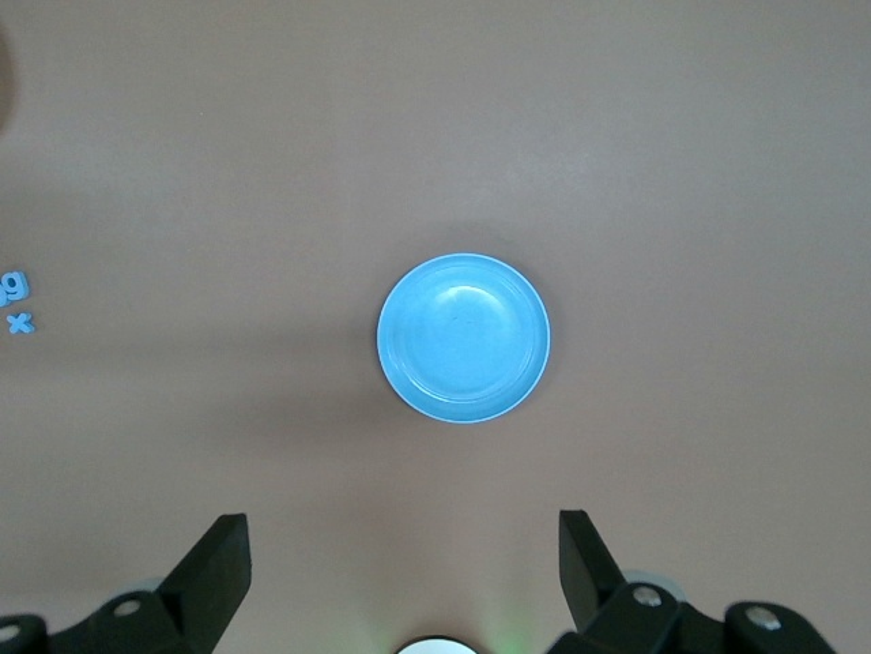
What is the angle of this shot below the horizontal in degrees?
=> 80°
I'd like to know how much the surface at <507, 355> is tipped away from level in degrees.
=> 10°
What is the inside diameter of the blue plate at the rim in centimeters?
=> 18.3 centimetres
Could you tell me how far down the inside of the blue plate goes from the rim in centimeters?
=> 1.8 centimetres
